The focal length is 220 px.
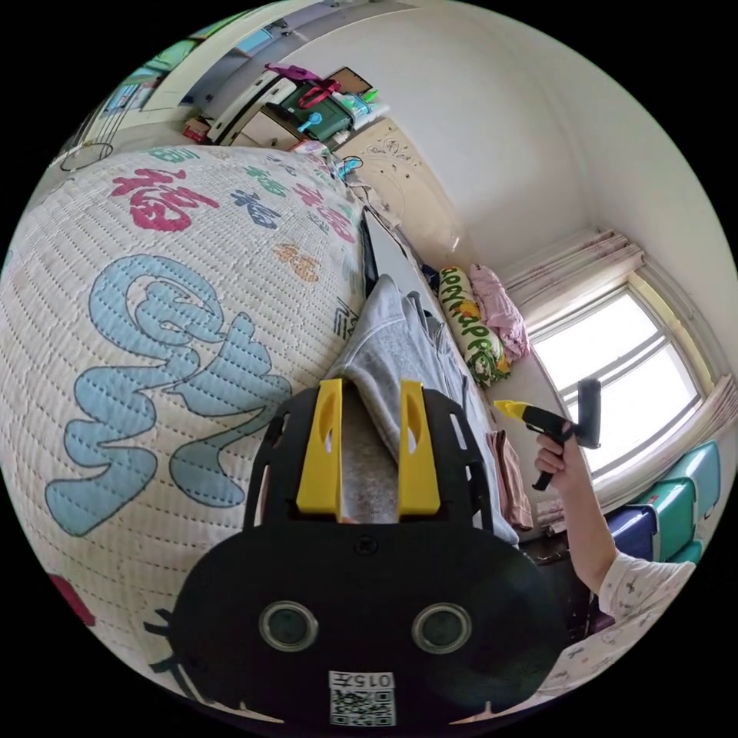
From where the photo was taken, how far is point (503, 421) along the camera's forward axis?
229.2 centimetres

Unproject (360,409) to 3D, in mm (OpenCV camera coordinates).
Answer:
(-15, 48, 316)

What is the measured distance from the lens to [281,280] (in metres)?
0.301

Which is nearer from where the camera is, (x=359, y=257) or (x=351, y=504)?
(x=351, y=504)

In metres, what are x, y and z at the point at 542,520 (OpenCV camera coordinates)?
(1.620, 1.350, 1.378)

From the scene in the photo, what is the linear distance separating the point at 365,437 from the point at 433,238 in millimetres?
3298

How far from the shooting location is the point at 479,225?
2.486 metres

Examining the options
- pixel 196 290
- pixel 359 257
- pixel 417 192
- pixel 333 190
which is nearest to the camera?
pixel 196 290

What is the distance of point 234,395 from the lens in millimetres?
183

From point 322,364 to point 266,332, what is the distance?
0.092 m

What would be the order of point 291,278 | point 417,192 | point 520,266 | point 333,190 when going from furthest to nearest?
1. point 520,266
2. point 417,192
3. point 333,190
4. point 291,278

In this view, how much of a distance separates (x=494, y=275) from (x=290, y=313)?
2966mm

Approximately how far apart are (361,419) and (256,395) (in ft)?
0.506

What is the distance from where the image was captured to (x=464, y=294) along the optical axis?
7.826ft

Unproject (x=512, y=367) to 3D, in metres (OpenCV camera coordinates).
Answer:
(1.840, -0.128, 2.464)

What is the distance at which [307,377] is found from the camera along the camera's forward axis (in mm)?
270

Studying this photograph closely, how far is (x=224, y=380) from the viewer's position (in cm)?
17.9

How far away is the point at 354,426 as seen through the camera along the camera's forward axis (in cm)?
29.5

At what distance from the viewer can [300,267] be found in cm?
35.5

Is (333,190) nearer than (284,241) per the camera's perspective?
No

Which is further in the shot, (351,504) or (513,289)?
(513,289)

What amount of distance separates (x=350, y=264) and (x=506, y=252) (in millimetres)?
3618

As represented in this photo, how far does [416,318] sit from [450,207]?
110.99 inches
